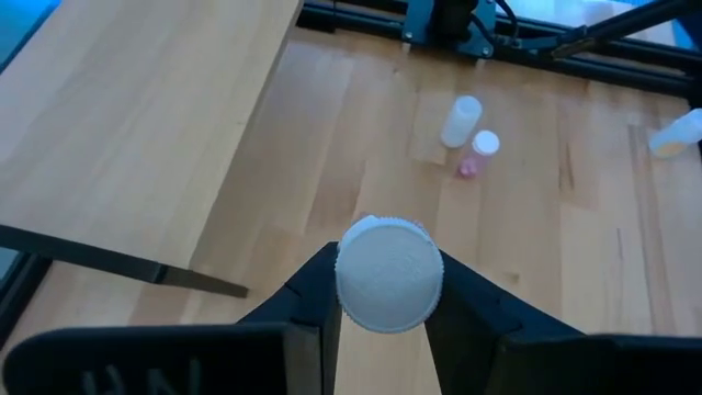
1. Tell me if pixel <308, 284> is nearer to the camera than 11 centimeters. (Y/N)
Y
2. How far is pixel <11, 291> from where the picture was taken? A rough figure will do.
Close to 33 centimeters.
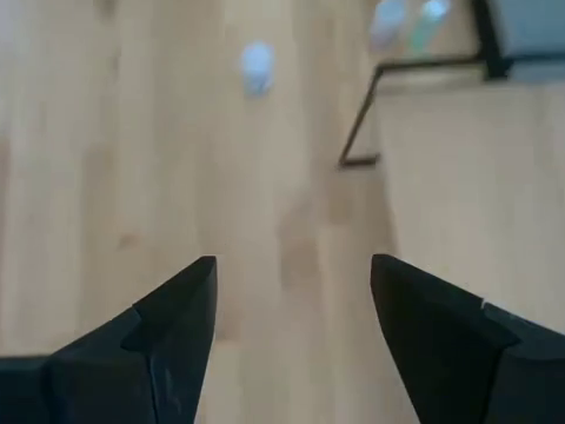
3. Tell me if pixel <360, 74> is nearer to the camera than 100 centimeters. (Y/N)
Y
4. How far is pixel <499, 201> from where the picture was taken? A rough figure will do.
Close to 32 centimeters.
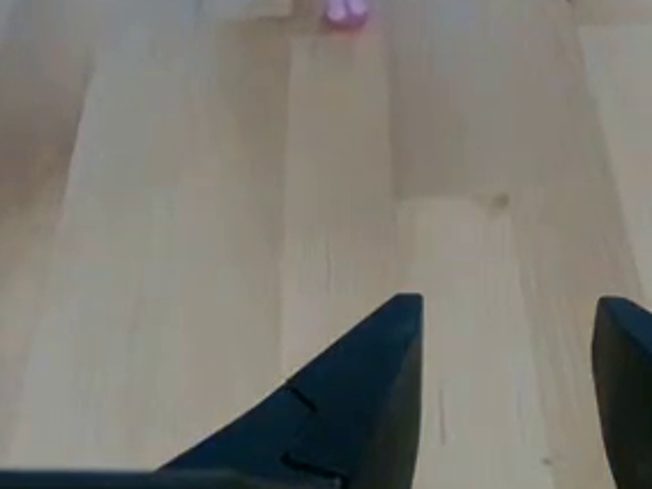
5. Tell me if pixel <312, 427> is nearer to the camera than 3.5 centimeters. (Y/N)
N
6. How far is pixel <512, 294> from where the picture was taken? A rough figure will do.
Close to 29 centimeters.
